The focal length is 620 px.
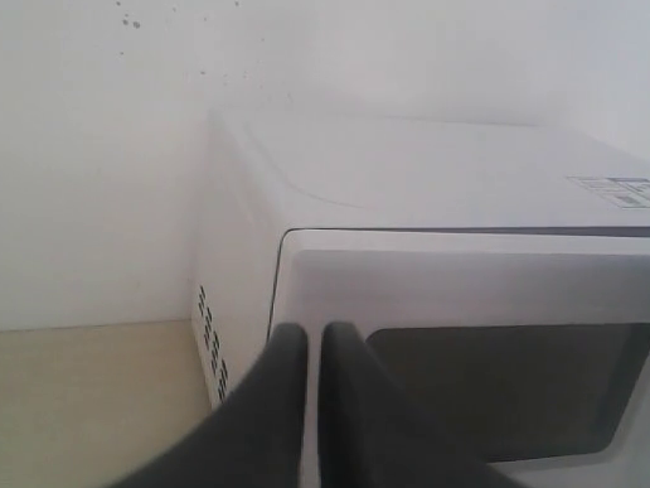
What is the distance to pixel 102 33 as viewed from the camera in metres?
0.510

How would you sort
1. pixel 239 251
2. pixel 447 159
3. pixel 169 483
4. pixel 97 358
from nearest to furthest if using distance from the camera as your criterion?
1. pixel 169 483
2. pixel 239 251
3. pixel 447 159
4. pixel 97 358

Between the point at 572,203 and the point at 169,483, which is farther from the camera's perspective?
the point at 572,203

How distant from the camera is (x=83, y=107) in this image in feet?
1.753

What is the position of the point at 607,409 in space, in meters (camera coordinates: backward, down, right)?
(-0.471, 0.123, 0.211)

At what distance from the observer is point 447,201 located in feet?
1.412

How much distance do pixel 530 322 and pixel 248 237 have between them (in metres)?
0.194

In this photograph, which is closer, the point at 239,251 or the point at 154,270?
the point at 239,251

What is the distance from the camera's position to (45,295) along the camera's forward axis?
0.610 metres

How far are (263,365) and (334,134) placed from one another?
460 mm

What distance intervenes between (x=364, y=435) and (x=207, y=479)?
0.021 m

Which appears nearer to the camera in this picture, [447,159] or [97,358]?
[447,159]

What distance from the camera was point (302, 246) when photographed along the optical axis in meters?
0.345

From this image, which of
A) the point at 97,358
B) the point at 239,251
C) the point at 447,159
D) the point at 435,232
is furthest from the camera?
the point at 97,358

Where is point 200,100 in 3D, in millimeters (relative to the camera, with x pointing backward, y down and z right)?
(-562, -131, -113)

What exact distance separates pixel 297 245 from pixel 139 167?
286 mm

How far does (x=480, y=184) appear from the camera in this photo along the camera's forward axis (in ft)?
1.547

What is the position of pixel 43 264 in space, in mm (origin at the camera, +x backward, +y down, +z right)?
(-593, 19, -267)

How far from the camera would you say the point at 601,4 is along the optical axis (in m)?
0.644

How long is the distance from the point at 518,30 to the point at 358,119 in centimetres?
19.0

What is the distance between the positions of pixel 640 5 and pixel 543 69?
0.402ft

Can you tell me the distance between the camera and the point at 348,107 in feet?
2.003

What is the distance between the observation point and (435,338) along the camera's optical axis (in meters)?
0.391
